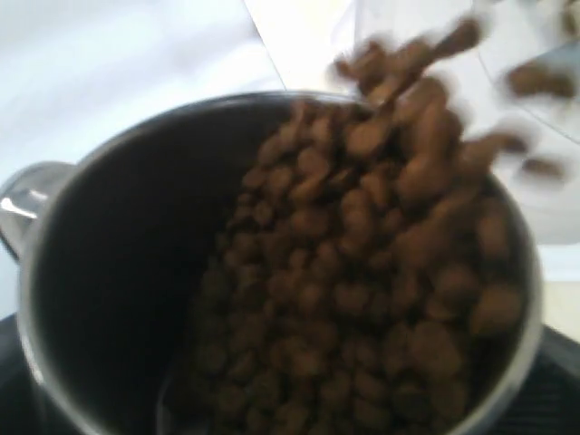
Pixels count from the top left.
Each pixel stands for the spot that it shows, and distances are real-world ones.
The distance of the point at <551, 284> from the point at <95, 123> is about 18.2in.
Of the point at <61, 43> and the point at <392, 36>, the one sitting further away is the point at <61, 43>.
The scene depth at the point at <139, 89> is 20.5in.
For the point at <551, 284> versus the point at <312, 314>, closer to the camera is the point at <312, 314>.
